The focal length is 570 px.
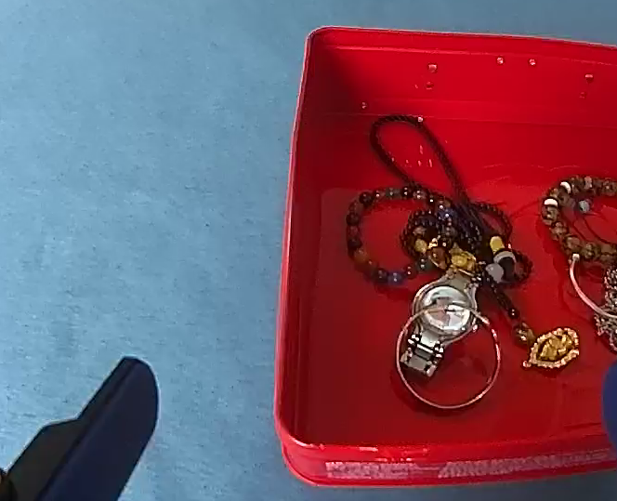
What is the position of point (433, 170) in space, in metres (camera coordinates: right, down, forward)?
(0.072, -0.046, 0.322)

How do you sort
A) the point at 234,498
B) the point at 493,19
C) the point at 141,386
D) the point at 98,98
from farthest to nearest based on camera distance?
the point at 493,19 → the point at 98,98 → the point at 234,498 → the point at 141,386

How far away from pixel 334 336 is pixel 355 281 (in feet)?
0.107

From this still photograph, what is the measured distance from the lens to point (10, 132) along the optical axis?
0.356 m

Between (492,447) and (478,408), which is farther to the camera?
(478,408)

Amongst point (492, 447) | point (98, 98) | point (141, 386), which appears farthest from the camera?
point (98, 98)

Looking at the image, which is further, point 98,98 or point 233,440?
point 98,98

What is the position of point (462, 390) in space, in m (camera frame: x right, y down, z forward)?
(0.067, 0.063, 0.244)

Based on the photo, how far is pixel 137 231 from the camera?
1.001ft

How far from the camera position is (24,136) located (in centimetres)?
35.4

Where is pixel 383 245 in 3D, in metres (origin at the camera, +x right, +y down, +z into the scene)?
(0.038, -0.002, 0.292)

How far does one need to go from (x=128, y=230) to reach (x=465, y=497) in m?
0.217

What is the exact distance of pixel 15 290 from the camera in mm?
286

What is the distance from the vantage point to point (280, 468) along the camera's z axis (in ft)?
0.762

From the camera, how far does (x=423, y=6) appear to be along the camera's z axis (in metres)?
0.424

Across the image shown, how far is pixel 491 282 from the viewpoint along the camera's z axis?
0.259 meters

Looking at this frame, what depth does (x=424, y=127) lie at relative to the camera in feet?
1.096

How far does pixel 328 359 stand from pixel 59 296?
0.478 feet

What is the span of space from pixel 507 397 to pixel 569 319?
5.6 centimetres

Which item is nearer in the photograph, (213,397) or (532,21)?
(213,397)

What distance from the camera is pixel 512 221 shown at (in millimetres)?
299

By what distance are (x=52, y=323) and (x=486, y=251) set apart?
0.224 m

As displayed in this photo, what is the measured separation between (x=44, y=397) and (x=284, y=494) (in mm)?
125
